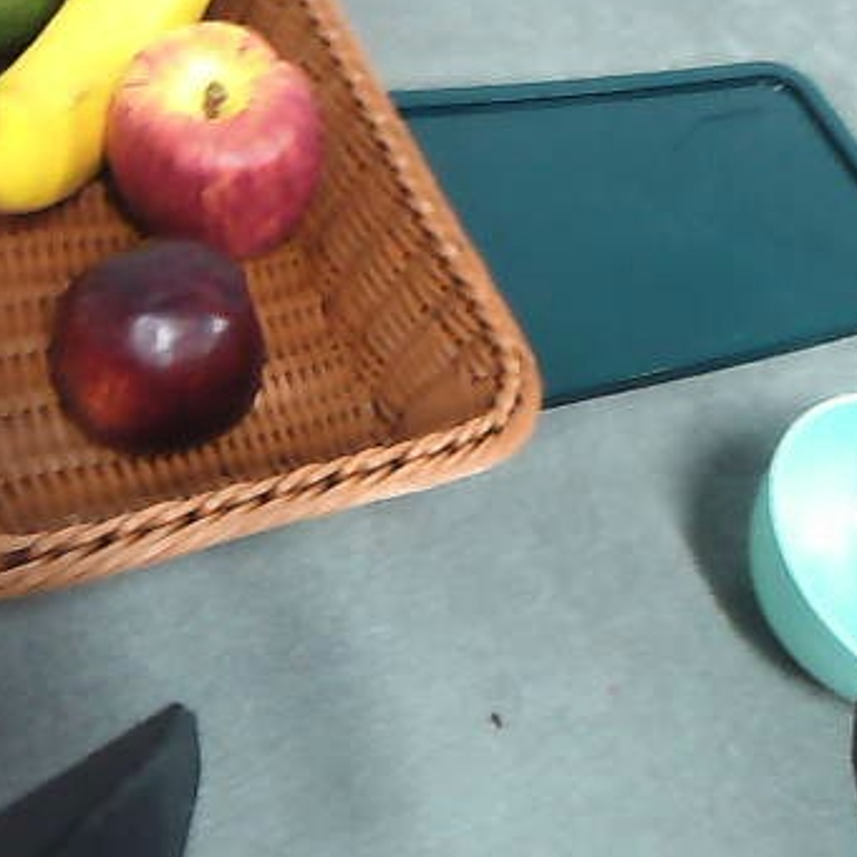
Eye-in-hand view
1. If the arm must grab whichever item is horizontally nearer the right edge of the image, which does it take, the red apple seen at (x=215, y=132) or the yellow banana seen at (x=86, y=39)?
the red apple
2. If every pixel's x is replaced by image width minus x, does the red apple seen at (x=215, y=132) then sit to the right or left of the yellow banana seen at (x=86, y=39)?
left
